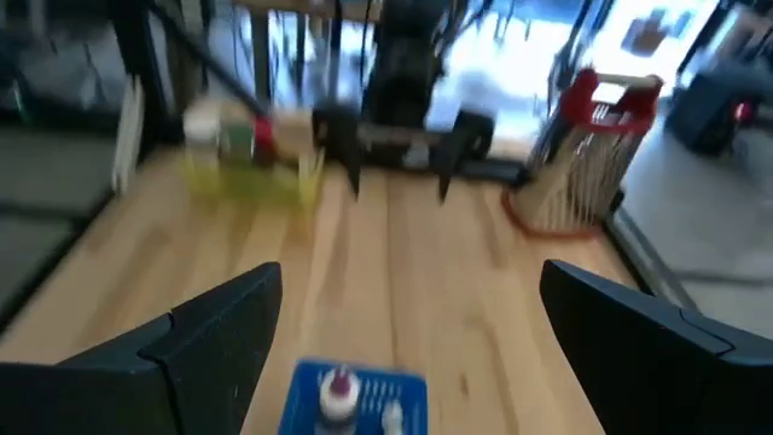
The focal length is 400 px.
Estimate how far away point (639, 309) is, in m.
0.075
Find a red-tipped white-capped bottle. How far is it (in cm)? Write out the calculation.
Position in the image: (339, 388)
Endpoints: (318, 399), (357, 403)
Apparent size = sqrt((357 - 318)^2 + (403 - 399)^2) = 39 px
Actual size ≈ 2.7 cm
Distance = focal length * actual size / apparent size = 400 * 2.7 / 39 = 27.7 cm
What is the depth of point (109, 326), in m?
0.393
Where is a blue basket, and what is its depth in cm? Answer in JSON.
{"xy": [388, 386], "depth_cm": 34.3}
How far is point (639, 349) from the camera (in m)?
0.073
